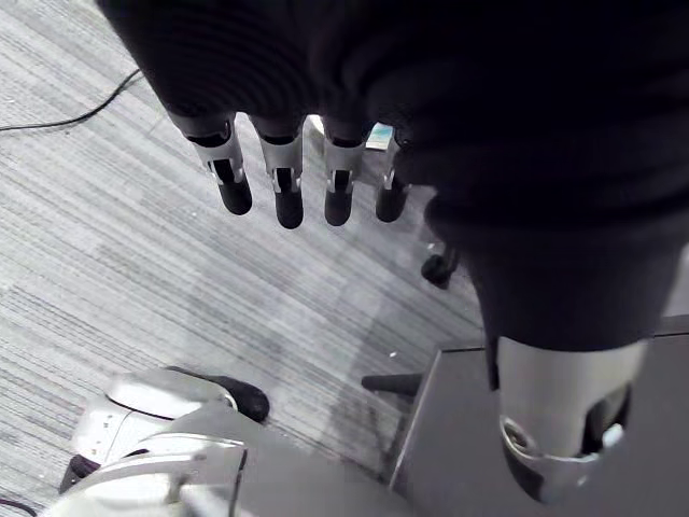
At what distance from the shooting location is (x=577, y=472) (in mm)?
58

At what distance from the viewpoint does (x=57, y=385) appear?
1.587 feet

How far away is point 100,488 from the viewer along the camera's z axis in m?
0.143

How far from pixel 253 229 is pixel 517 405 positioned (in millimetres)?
623

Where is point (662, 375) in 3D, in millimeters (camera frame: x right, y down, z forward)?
(204, 69, 212)

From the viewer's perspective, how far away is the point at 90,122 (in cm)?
55.9

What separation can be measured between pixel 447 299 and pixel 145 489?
2.315 feet

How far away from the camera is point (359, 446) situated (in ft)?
2.057

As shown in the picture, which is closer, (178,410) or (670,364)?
(670,364)

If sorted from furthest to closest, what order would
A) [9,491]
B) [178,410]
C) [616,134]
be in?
[9,491] → [178,410] → [616,134]

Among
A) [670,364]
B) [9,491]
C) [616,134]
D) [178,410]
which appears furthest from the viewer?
[9,491]

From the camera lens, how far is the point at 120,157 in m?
0.566

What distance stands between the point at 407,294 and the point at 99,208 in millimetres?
601

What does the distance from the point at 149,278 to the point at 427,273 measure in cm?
54.9

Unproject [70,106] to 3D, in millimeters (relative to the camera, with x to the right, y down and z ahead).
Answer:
(-482, -280, 552)

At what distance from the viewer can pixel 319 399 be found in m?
0.617

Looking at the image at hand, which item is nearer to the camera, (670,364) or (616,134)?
(616,134)

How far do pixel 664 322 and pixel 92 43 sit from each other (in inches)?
35.42

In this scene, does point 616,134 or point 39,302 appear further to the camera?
point 39,302

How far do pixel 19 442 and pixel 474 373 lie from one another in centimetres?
63.0

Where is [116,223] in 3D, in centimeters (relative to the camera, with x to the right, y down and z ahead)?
(-39.6, -7.7, 54.6)

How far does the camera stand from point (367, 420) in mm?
643

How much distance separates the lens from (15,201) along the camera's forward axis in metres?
0.501
